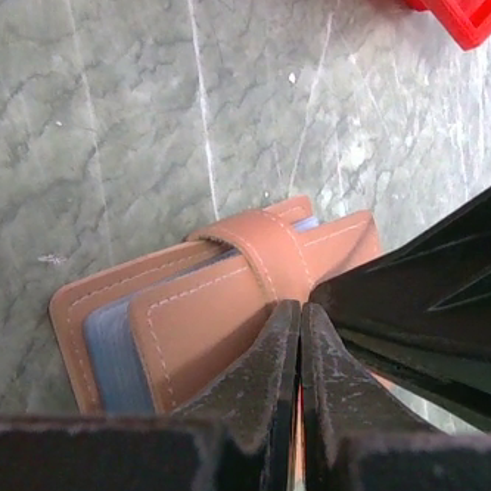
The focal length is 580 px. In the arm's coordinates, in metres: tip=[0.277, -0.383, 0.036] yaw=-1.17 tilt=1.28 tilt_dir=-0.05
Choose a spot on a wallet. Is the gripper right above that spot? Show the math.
Wallet: at (157, 323)
Going straight down, the gripper lands at: (309, 318)
Gap right in the picture: about -0.042 m
Gap up in the picture: about -0.002 m
Picture right, in the arm's axes = (cos(yaw), sin(yaw)) = (cos(-1.17), sin(-1.17)) = (0.390, -0.921)
Picture up, in the arm's axes = (-sin(yaw), cos(yaw)) = (0.921, 0.390)
Move = gap right * picture right + gap up * picture up = -0.042 * (0.390, -0.921) + (-0.002) * (0.921, 0.390) = (-0.018, 0.038) m
New position = tip + move = (0.277, -0.383) + (-0.018, 0.038) = (0.259, -0.345) m
Distance to move = sqrt((-0.018)^2 + 0.038^2) = 0.042 m
Lined up (within 0.02 m)? 0.042 >= 0.02, so no
